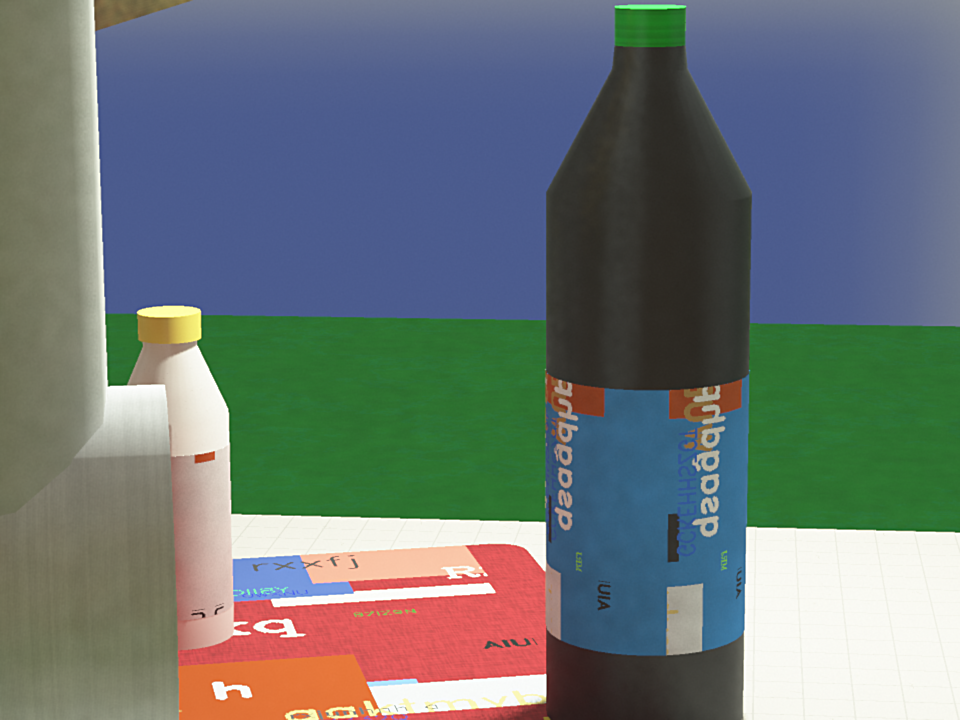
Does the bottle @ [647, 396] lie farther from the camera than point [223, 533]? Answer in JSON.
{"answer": false}
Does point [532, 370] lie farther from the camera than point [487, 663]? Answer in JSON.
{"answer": true}
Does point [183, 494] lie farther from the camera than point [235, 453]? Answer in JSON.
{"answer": false}
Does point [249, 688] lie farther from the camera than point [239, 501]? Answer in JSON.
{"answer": false}
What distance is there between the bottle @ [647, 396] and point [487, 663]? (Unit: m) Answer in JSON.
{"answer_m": 0.200}
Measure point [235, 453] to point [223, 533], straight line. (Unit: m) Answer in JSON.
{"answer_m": 3.106}
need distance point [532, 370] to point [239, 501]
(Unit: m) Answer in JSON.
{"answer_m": 1.207}
